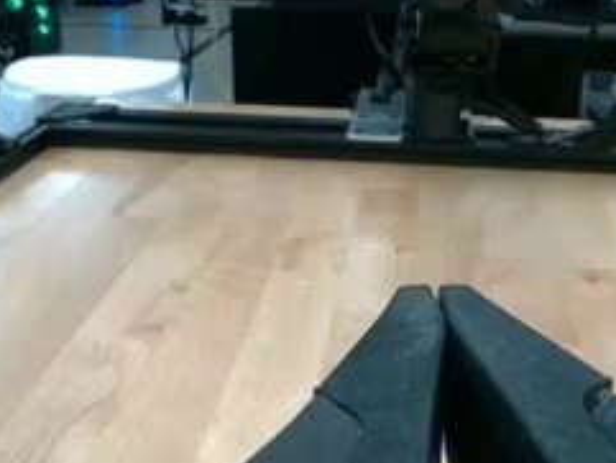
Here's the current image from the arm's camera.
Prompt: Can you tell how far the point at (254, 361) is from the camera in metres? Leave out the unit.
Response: 0.472

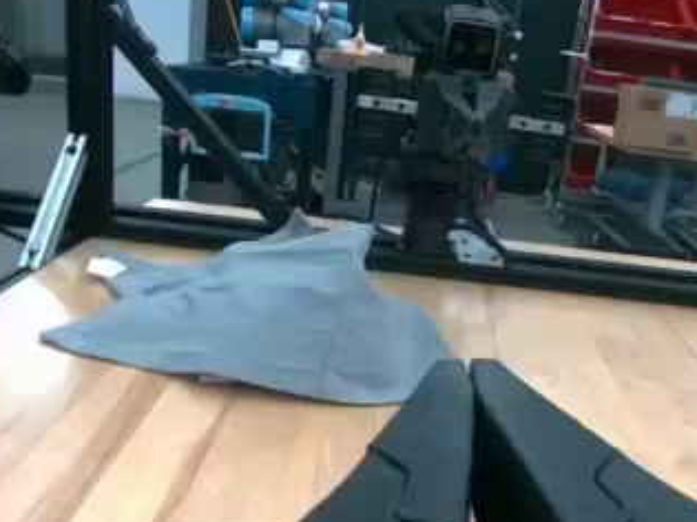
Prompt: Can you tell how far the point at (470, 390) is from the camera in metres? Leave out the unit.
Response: 0.092

